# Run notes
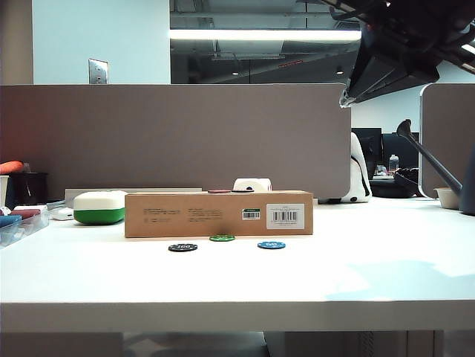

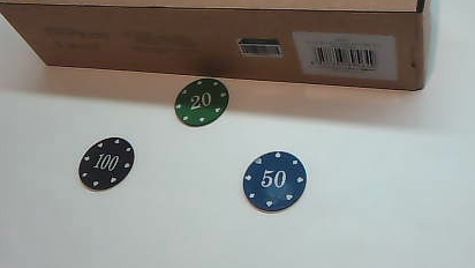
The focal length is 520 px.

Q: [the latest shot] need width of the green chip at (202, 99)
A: roughly 4 cm
